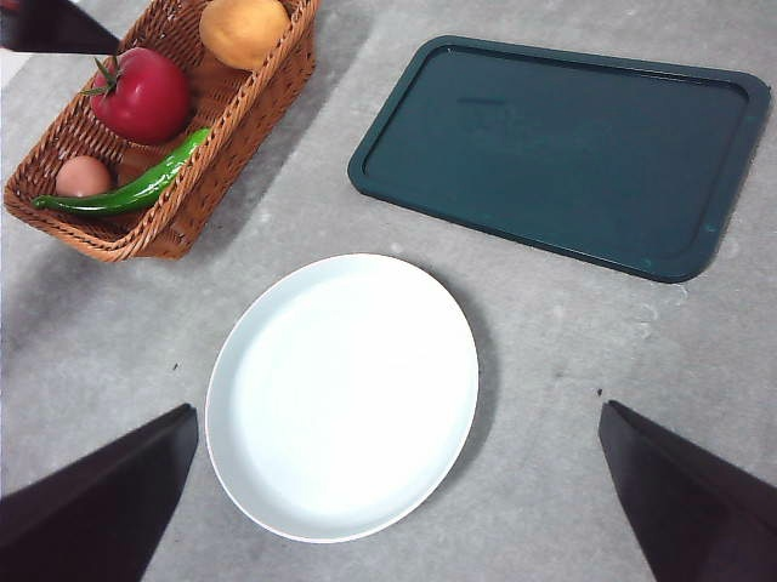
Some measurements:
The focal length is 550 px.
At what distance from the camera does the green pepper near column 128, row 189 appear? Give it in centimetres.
45.4
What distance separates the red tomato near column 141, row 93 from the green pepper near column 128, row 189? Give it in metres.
0.088
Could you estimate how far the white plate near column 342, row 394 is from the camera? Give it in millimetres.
357
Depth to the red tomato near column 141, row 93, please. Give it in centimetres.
47.3
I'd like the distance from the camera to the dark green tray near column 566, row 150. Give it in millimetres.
388
